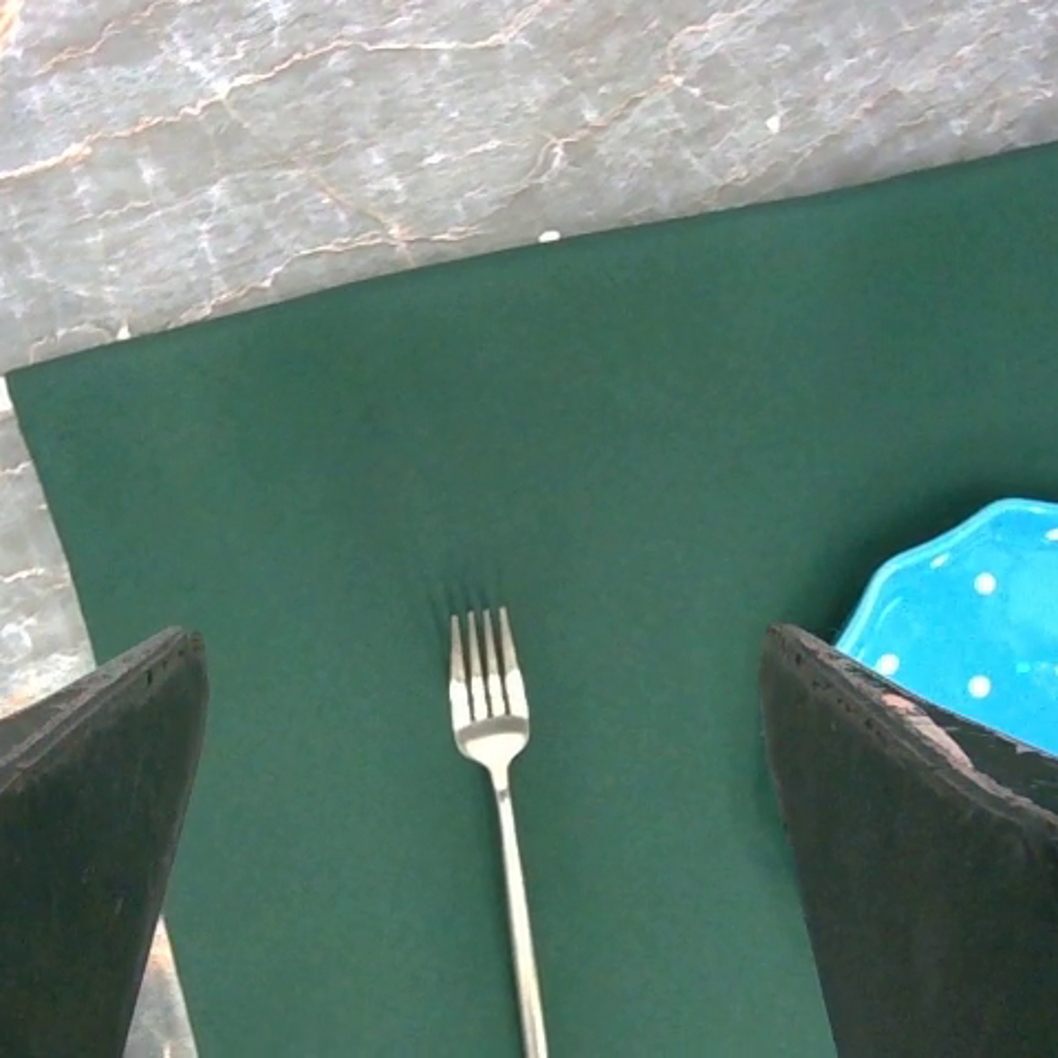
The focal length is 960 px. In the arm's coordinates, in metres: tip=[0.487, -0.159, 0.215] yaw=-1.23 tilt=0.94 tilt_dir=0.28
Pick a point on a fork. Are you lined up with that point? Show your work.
Fork: pixel (486, 684)
Spot straight below the gripper: (444, 617)
Gap right in the image: about 0.015 m
Gap up in the image: about -0.023 m
Image right, in the arm's axes = (cos(yaw), sin(yaw)) = (cos(-1.23), sin(-1.23)) = (0.334, -0.942)
Image up, in the arm's axes = (-sin(yaw), cos(yaw)) = (0.942, 0.334)
Move = gap right * image right + gap up * image up = 0.015 * (0.334, -0.942) + (-0.023) * (0.942, 0.334) = (-0.017, -0.022) m
Target = tip + move = (0.487, -0.159) + (-0.017, -0.022) = (0.470, -0.181) m
Length of the move = sqrt((-0.017)^2 + (-0.022)^2) = 0.028 m
Lined up (within 0.02 m)? 0.028 >= 0.02, so no
